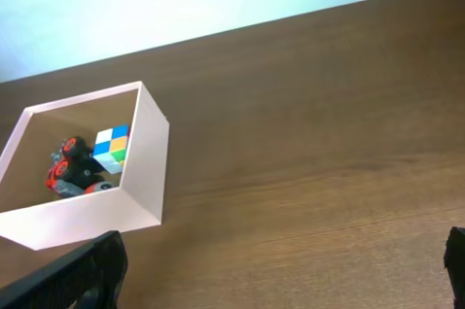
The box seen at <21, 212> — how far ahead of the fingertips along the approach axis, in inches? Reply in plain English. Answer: Along the gripper's pointing direction, the box seen at <21, 212> lies ahead of the fingertips by 8 inches.
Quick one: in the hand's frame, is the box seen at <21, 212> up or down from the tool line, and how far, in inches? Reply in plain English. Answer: The gripper's vertical error to the box seen at <21, 212>, expressed in its own frame, is 6 inches down.
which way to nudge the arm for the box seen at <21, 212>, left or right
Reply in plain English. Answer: Aligning the TCP with the box seen at <21, 212> requires a shift to the left.
